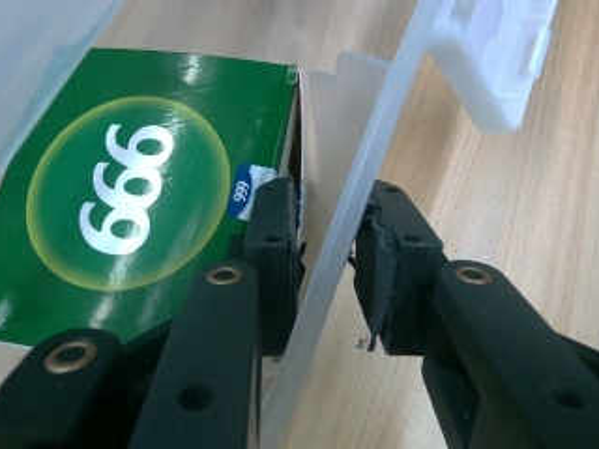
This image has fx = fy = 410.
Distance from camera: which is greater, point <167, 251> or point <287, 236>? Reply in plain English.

My answer is point <167, 251>.

